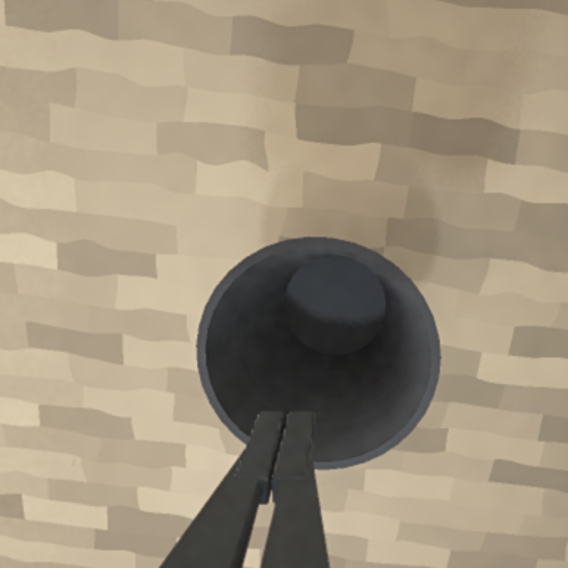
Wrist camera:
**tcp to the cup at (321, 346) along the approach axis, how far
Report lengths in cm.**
10.7 centimetres.

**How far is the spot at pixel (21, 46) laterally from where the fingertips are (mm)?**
Left: 123 millimetres.

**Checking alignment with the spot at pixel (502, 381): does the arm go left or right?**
Right.

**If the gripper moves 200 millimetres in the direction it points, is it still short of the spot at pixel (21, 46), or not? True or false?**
False.

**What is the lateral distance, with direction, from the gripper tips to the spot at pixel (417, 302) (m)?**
Right: 0.038 metres.

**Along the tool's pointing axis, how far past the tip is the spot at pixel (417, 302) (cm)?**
2.2 centimetres.

